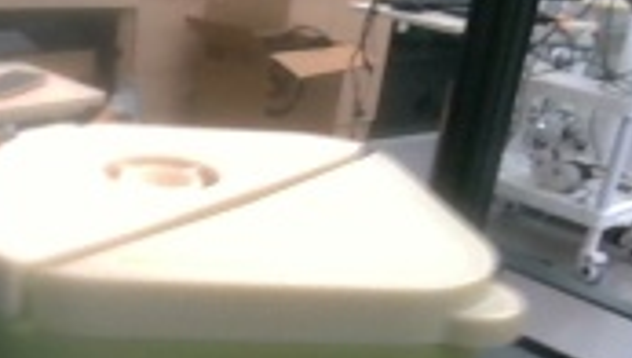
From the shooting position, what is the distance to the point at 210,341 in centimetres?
7.9

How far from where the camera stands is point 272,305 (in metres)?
0.080

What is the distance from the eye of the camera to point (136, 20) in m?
2.621

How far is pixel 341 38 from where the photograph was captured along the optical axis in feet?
10.177

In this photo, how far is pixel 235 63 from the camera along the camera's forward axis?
8.805ft

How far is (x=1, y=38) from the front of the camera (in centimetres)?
158.6

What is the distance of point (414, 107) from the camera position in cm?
349.2

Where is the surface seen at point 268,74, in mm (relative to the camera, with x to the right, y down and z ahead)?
(-163, -334, 2640)

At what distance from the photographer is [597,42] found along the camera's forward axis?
8.724ft

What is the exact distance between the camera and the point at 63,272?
2.91 inches

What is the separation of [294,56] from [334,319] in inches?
104.69

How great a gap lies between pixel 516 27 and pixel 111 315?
135.2 centimetres

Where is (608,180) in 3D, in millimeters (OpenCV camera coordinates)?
(842, 15, 2564)

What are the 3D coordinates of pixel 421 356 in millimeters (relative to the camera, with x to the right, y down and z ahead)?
(11, 19, 86)

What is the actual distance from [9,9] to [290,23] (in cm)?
111.5
